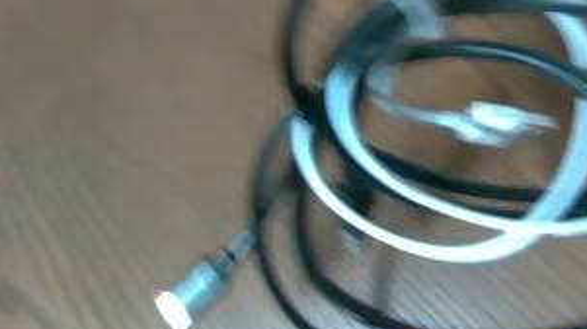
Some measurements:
Of pixel (221,230) and pixel (451,150), the one nearer the lens is pixel (451,150).
The range from the camera to pixel (441,145) is 228 mm.
Looking at pixel (2,215) and pixel (287,162), the camera sits closer to pixel (287,162).
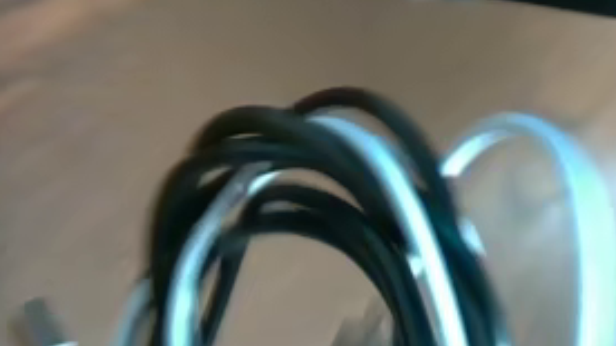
Of pixel (146,97) and pixel (353,45), the one nearer the lens is pixel (146,97).
The range from the camera to pixel (603,117) is 493 mm.
Looking at pixel (295,61) and pixel (1,199), the camera sits closer to pixel (1,199).
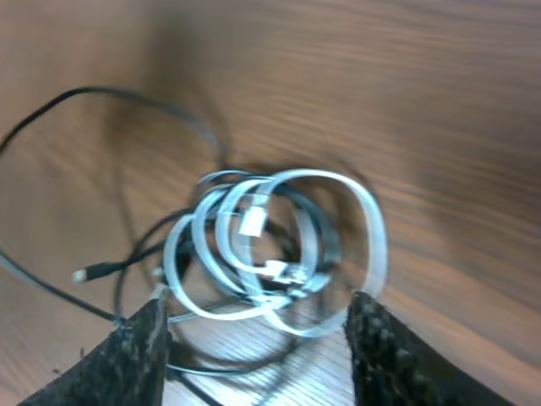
Of pixel (259,44) and pixel (484,217), the one nearer the lens is pixel (484,217).
The range from the camera to pixel (180,29) is 314 mm.
Looking at pixel (67,329) and pixel (363,188), the camera sits closer to pixel (363,188).
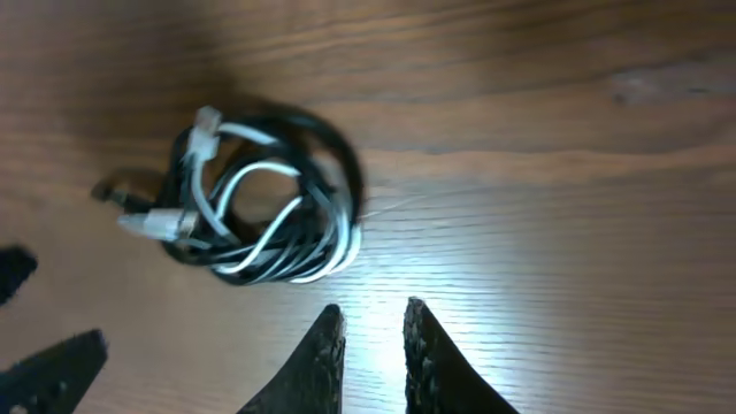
Of pixel (106,18) and pixel (614,269), the one nearer the lens is pixel (614,269).
The range from the camera to pixel (216,125) is 199 mm.
Looking at pixel (472,51) and pixel (467,365), the camera sits closer to pixel (467,365).
